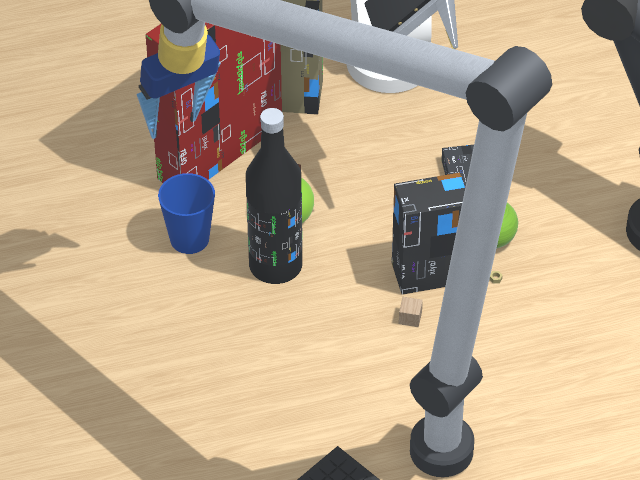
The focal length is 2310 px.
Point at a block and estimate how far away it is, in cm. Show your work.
Location: (410, 311)
Endpoints: (408, 325), (412, 298)
Apparent span = √((412 - 408)² + (325 - 298)²) = 27 px
Real span ≈ 3.9 cm
Depth = focal length × real span / apparent span = 2310 × 3.9 / 27 = 333.7 cm
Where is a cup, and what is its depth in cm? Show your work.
Location: (187, 211)
Endpoints: (186, 173), (186, 253)
Apparent span = 253 - 173 = 80 px
Real span ≈ 11.4 cm
Depth = focal length × real span / apparent span = 2310 × 11.4 / 80 = 329.2 cm
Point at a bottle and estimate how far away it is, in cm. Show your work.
Location: (274, 206)
Endpoints: (246, 196), (301, 195)
Apparent span = √((301 - 246)² + (196 - 195)²) = 55 px
Real span ≈ 7.5 cm
Depth = focal length × real span / apparent span = 2310 × 7.5 / 55 = 315.0 cm
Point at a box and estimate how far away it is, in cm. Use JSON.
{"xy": [425, 230], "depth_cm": 313.3}
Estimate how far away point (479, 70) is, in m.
2.477
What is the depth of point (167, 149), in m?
3.293
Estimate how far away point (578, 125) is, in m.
3.440
